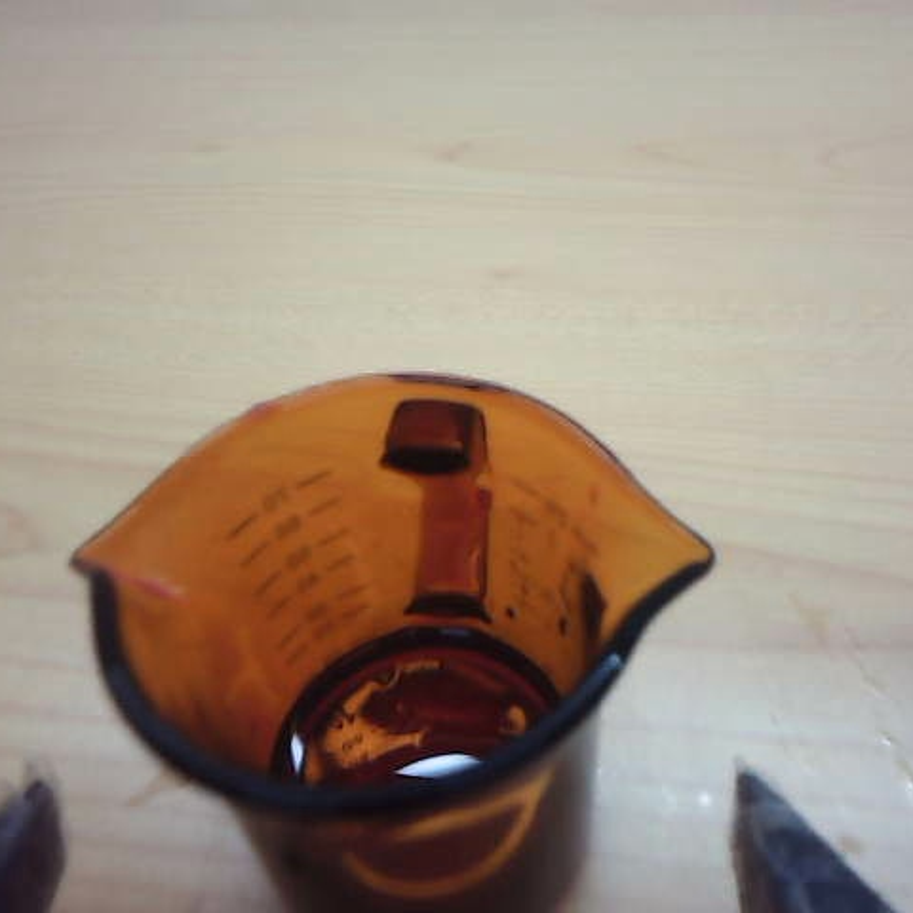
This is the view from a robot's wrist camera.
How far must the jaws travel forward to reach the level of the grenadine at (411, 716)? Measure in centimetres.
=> 3.7 centimetres
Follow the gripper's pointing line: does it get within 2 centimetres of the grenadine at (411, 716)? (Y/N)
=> N
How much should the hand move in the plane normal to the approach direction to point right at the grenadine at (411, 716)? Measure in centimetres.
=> left by 0.2 centimetres and down by 3.0 centimetres
